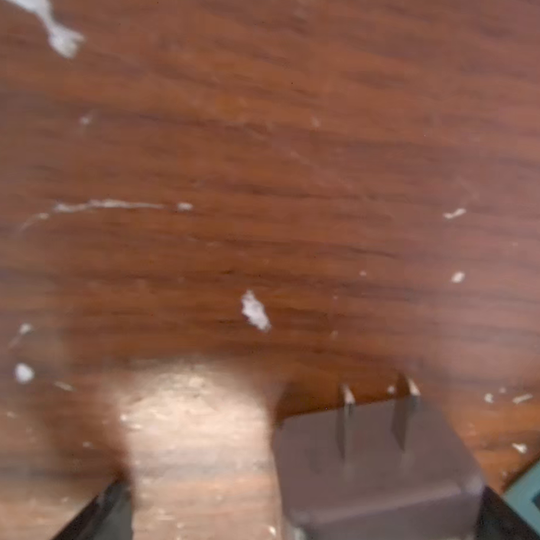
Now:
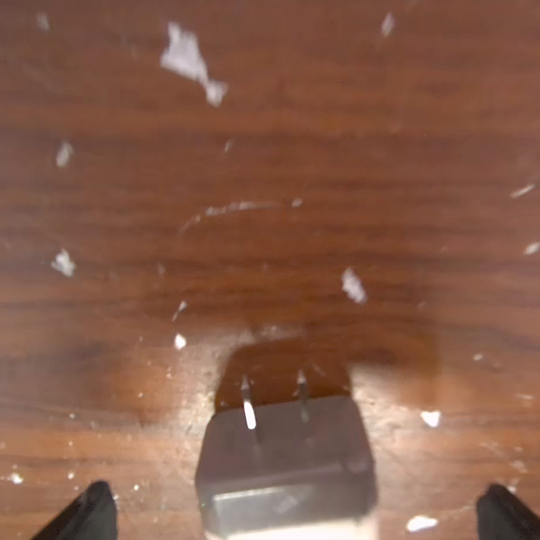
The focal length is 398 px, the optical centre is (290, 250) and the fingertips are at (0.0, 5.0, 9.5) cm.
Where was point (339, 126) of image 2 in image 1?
[243, 112]
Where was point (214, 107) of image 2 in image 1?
[64, 61]
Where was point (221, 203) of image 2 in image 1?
[76, 198]
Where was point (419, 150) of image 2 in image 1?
[342, 154]
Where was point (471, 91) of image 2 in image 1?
[409, 88]
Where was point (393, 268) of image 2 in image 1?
[303, 292]
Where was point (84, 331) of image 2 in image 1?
out of view
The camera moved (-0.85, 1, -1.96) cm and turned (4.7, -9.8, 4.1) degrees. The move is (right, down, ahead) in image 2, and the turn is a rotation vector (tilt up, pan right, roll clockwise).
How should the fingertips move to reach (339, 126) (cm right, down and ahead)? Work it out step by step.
Match in image 1: (243, 112)
Lens distortion: small
Without the rotation = (243, 112) rotated by (-4.7, 9.8, -4.1) degrees = (303, 150)
Parallax in x = 303 - 339 = -36 px
Pixels from centre = 303 - 290 = 13 px
Depth = (focal length × move right - pixels from centre × move ahead) / parallax = (398 × (-0.85) - 13 × (-1.96)) / (-36) = (-338.3 - (-25.48)) / (-36) = -312.82 / (-36) = 8.7 cm
Right of the camera ≈ 1.1 cm
Down from the camera ≈ -2.5 cm
Offset = (right, down, depth) - fingertips = (1.1, -2.5, 8.7) - (0.0, 5.0, 9.5) = (1.1, -7.5, -0.8) cm
Between the fingers? no
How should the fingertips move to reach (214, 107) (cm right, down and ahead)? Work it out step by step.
Match in image 1: (64, 61)
Lens distortion: small
Without the rotation = (64, 61) rotated by (-4.7, 9.8, -4.1) degrees = (142, 125)
Parallax in x = 142 - 214 = -72 px
Pixels from centre = 142 - 290 = -148 px
Depth = (focal length × move right - pixels from centre × move ahead) / parallax = (398 × (-0.85) - (-148) × (-1.96)) / (-72) = (-338.3 - 290.08) / (-72) = -628.38 / (-72) = 8.7 cm
Right of the camera ≈ -1.7 cm
Down from the camera ≈ -2.9 cm
Offset = (right, down, depth) - fingertips = (-1.7, -2.9, 8.7) - (0.0, 5.0, 9.5) = (-1.7, -7.9, -0.8) cm
Between the fingers? no
